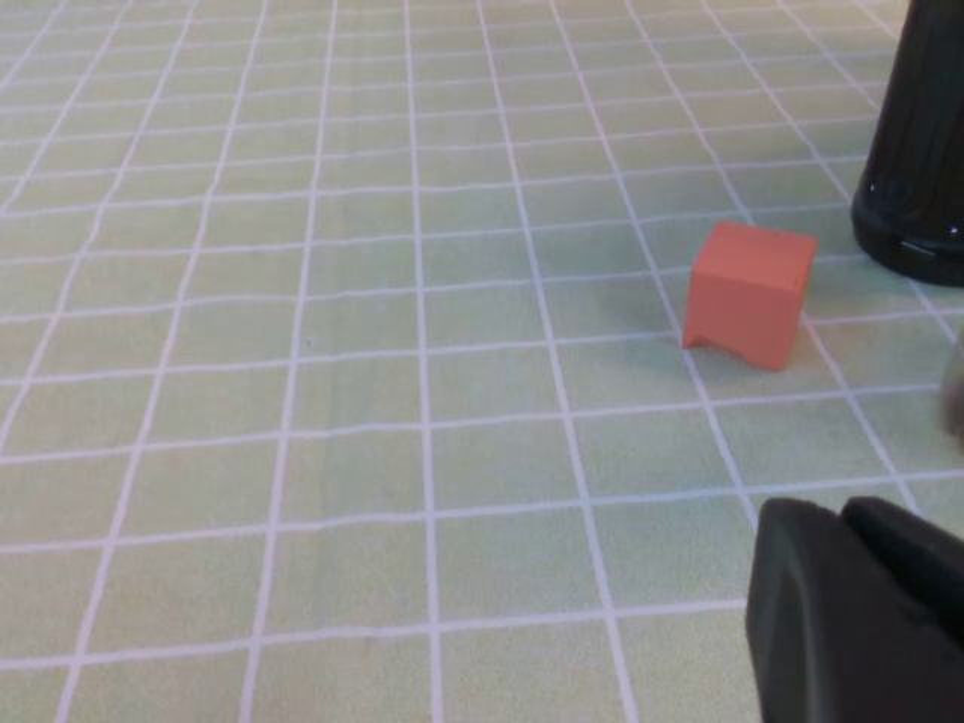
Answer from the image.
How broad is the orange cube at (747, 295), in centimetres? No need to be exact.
4
